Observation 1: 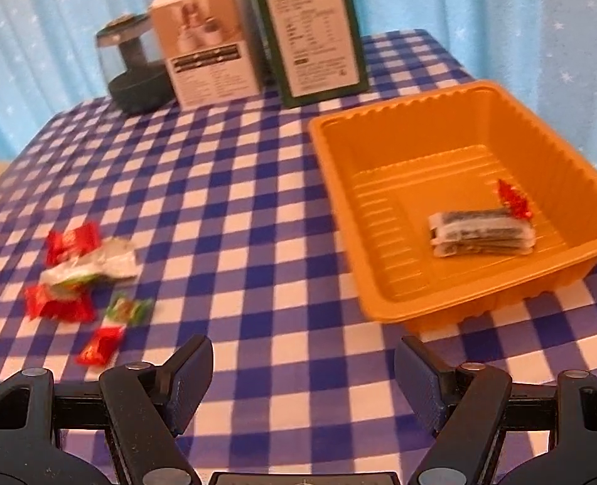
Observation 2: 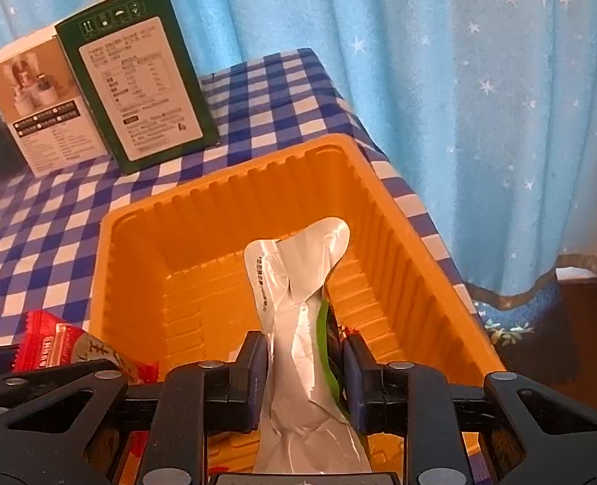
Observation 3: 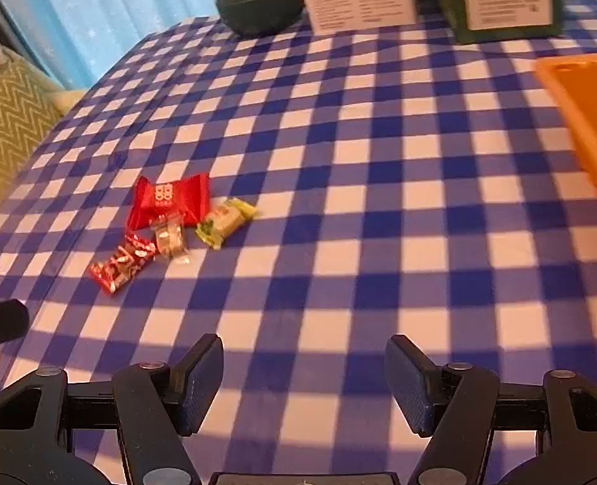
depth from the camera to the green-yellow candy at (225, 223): 0.33 m.
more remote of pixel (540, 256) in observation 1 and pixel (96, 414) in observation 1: Pixel (540, 256) in observation 1.
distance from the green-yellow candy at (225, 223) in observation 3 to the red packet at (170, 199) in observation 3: 0.05 m.
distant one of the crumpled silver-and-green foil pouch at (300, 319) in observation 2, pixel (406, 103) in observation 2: Pixel (406, 103) in observation 2.
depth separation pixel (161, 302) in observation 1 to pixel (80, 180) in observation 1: 0.21 m.
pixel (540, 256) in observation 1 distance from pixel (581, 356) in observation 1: 0.10 m.
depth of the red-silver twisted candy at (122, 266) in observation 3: 0.33 m.
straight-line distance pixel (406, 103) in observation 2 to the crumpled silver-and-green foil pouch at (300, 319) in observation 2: 0.74 m.
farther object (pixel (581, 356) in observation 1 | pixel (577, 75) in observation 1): Pixel (577, 75) in observation 1.
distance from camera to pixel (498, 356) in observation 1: 0.30 m.
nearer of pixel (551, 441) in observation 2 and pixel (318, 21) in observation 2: Pixel (551, 441) in observation 2.
